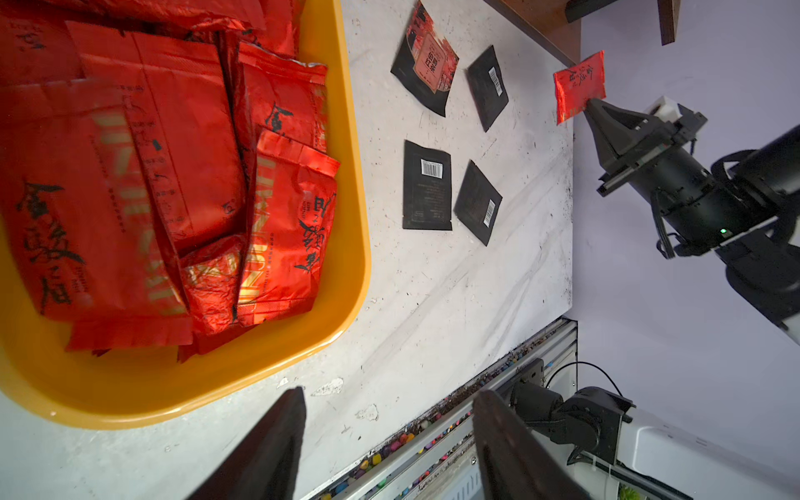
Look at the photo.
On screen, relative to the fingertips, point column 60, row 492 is lower.
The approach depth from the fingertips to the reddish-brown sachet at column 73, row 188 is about 1.9 inches.
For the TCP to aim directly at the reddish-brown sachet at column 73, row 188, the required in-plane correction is 5.1 inches left and 2.2 inches up.
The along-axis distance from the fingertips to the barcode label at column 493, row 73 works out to 15.7 inches.
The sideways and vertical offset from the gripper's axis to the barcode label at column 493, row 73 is 5.6 inches right and 4.4 inches up.
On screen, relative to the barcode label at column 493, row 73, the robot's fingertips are lower.
